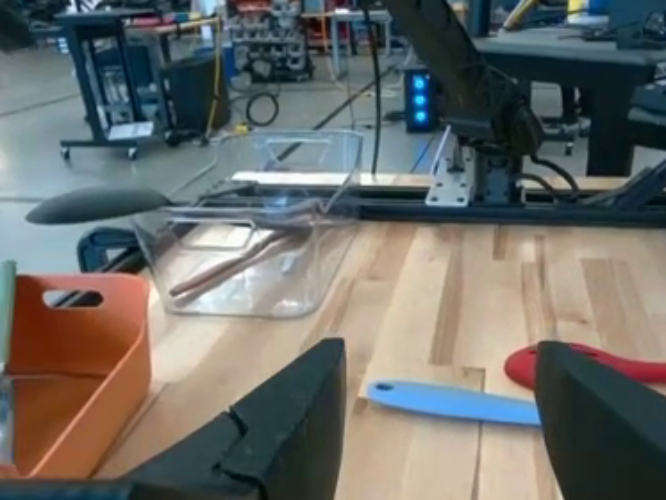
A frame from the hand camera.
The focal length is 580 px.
(1) Is the spot at pixel column 550, row 390 more than 20 centimetres from where the picture was taken? (yes/no)
Solution: no
(2) Compute the depth of the spot at pixel column 409, row 415 in camera coordinates. I need it in cm. Don't use digits.
Solution: thirty-eight centimetres
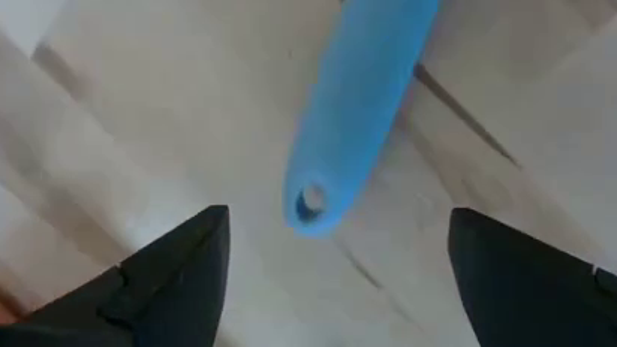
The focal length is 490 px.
(3) Is the spot at pixel column 337, row 258 more than 25 centimetres from where the picture was taken? (yes/no)
Solution: no
(4) Compute the depth of the spot at pixel column 409, row 246 in camera coordinates. I need it in cm. Don't use digits.
Solution: fourteen centimetres
